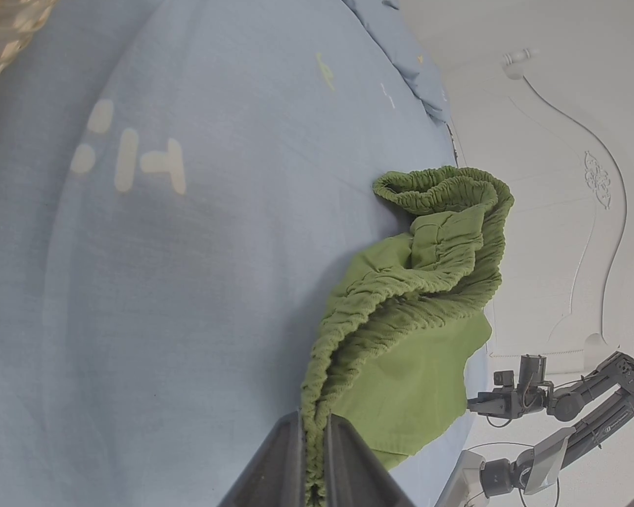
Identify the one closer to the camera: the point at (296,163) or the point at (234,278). The point at (234,278) sits closer.
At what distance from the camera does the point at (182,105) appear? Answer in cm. The point at (182,105) sits about 10.6 cm away.
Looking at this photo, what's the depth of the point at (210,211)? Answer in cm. Roughly 10.8 cm.
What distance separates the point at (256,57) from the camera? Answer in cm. Estimated at 15.7 cm.
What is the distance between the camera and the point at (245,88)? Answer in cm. That's 14.1 cm.
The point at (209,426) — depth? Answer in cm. I'd estimate 8.4 cm.
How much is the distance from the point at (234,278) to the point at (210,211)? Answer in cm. Approximately 3.2 cm.
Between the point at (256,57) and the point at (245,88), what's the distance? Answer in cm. Best guess: 4.2 cm.
